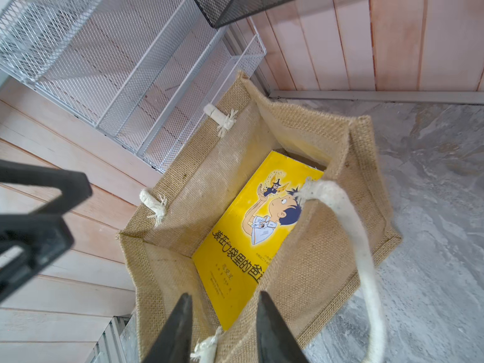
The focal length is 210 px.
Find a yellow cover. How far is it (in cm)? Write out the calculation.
Pixel: (234, 254)
Edges: (209, 297), (292, 159)
Size in pixels = sqrt((292 - 209)^2 + (297 - 159)^2) = 161 px
True size: about 20.9 cm
Depth = focal length * true size / size in pixels = 210 * 20.9 / 161 = 27.3 cm
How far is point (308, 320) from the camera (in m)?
0.260
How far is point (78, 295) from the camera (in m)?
0.499
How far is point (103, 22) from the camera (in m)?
0.361
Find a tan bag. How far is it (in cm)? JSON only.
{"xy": [309, 280], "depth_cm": 20.5}
